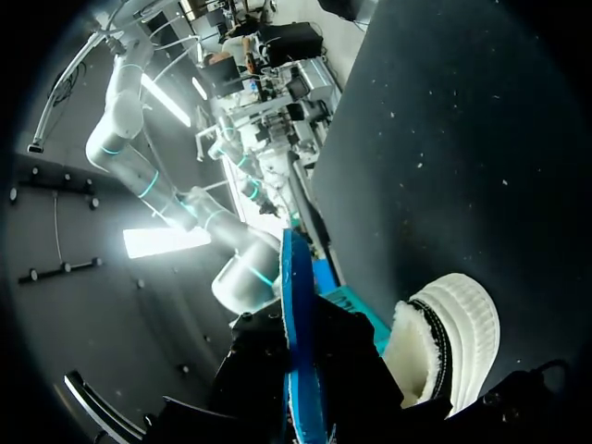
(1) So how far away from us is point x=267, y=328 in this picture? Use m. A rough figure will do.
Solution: 0.08
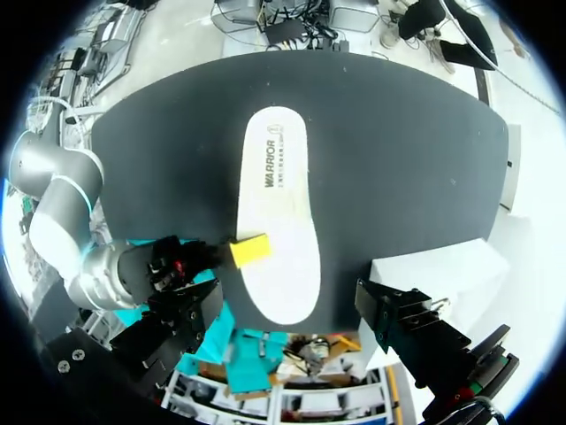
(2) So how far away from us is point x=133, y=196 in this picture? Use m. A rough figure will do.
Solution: 0.34
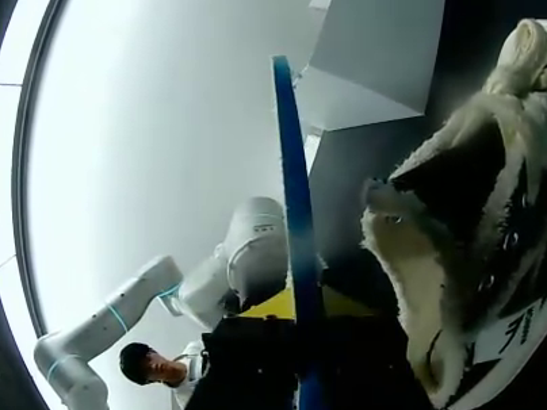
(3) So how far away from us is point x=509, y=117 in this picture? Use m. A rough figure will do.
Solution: 0.08
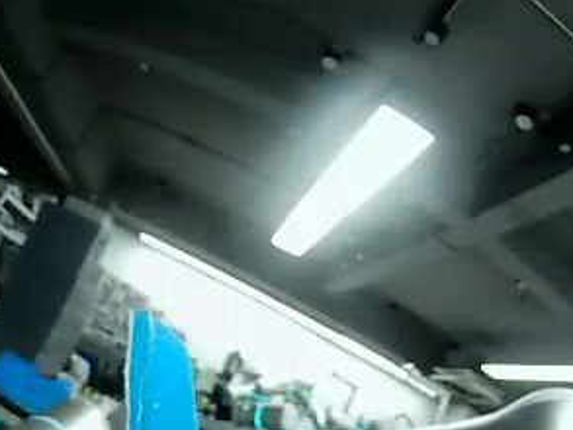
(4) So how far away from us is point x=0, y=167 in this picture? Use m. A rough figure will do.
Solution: 3.72
